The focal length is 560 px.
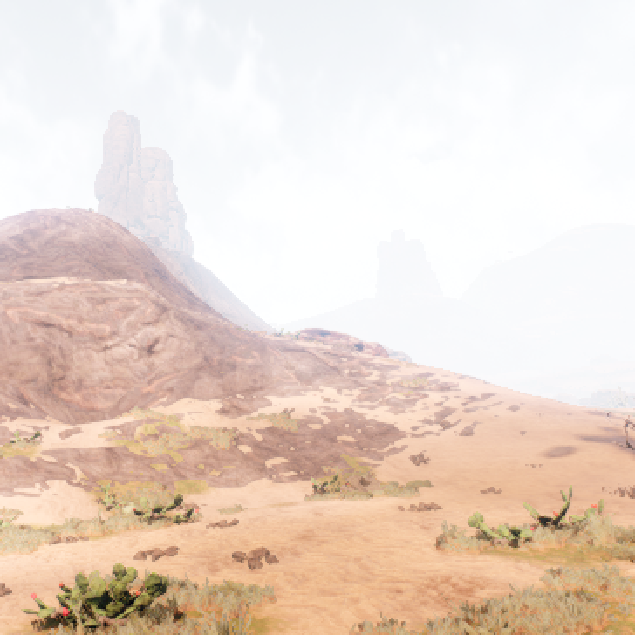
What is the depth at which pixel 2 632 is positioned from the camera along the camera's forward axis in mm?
5110

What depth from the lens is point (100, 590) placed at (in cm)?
507

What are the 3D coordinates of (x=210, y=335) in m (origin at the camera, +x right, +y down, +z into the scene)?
(-5.57, 0.93, 27.70)

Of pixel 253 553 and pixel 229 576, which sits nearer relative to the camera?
pixel 229 576

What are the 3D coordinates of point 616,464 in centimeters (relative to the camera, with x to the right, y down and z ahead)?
(763, 383, 1663)

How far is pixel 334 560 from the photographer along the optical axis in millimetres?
7858

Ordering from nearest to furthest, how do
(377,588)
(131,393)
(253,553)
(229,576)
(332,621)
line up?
(332,621)
(377,588)
(229,576)
(253,553)
(131,393)

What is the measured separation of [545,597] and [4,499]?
40.2 ft

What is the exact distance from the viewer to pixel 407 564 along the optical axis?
299 inches

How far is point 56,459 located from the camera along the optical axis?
588 inches

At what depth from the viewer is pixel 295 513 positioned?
12506 millimetres

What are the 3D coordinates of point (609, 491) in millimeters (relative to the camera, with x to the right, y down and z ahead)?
(6214, 3777, 13898)

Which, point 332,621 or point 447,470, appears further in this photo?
point 447,470

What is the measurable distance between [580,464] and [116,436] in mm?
13310

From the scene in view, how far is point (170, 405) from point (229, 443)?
17.9 ft

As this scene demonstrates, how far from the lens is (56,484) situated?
14015 mm

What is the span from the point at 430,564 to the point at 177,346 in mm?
20728

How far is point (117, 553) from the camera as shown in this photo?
8.78 metres

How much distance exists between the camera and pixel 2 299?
2412cm

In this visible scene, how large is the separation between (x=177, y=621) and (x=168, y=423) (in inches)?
565

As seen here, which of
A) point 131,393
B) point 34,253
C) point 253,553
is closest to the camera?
point 253,553

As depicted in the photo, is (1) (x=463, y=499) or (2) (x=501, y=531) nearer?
(2) (x=501, y=531)

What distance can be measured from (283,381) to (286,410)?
3620 mm
